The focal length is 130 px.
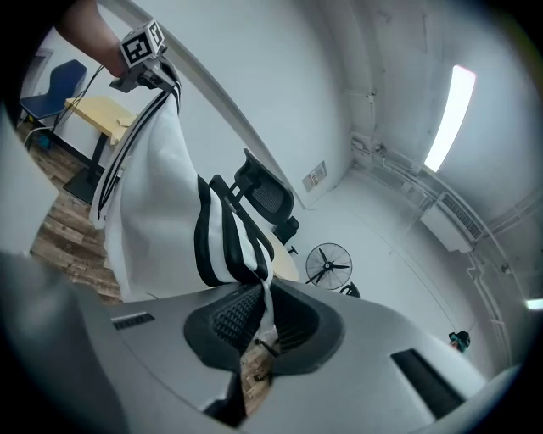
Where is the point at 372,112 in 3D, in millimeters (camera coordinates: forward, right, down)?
(1222, 1396, -1442)

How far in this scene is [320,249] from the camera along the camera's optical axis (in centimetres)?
224.7

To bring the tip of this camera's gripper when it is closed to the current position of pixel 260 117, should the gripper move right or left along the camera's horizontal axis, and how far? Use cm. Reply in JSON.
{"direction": "left", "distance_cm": 11.2}

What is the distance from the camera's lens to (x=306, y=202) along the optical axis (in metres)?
2.759

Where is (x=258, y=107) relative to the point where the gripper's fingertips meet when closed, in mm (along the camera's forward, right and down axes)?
(1006, -135, -1193)

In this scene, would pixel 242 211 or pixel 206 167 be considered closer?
pixel 242 211

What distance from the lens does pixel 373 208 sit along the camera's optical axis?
2271mm

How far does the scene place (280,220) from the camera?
1.633 feet

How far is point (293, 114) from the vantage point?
132.8 cm

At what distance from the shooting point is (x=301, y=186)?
7.588 ft

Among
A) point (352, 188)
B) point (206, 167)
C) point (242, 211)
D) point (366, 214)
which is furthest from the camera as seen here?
point (352, 188)

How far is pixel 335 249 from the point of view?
2112 mm

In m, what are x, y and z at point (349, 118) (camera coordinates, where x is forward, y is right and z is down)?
(1.730, 1.371, -1.712)

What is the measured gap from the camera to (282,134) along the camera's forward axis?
1455mm

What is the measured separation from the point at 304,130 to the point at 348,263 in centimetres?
217.7

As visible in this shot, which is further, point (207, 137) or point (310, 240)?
point (310, 240)

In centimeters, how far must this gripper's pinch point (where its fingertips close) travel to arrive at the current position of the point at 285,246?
291.2

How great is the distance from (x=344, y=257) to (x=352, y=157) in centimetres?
221.9

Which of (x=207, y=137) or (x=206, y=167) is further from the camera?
(x=206, y=167)

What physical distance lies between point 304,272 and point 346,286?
5.197 ft

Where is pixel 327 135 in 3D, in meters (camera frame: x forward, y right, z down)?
(1.783, 0.890, -1.298)

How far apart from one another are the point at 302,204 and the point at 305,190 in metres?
0.426

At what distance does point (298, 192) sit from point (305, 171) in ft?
1.446

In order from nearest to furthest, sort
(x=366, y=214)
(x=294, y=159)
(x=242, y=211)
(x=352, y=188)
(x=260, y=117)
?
(x=242, y=211) < (x=260, y=117) < (x=294, y=159) < (x=366, y=214) < (x=352, y=188)

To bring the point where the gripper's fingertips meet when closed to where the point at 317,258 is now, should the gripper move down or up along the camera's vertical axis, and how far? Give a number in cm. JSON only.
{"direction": "down", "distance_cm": 74.2}

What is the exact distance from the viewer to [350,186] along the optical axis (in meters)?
2.665

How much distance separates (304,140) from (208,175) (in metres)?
1.400
